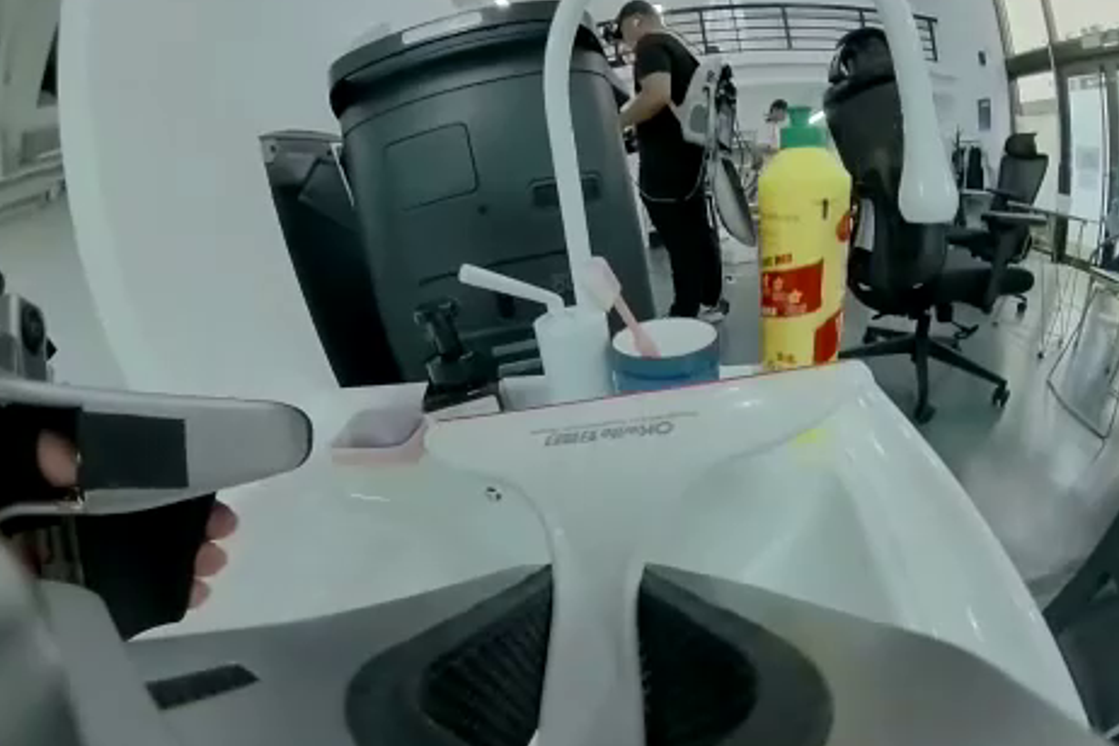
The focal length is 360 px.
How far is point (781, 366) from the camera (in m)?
0.244
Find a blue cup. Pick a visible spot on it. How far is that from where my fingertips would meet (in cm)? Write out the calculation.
Where the fingertips would meet: pixel (577, 553), depth ≈ 10.7 cm
Blue cup: pixel (691, 345), depth ≈ 23.3 cm
Forward = object depth - fingertip depth = 23.3 - 10.7 = 12.6 cm
Right of the fingertips ≈ 6.7 cm
Down from the fingertips ≈ -7.7 cm
Straight-line distance = √(forward² + right² + down²) = √(12.6² + 6.7² + (-7.7)²) = 16.2 cm
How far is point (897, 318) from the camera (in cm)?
132.0
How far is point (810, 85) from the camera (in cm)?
373.2
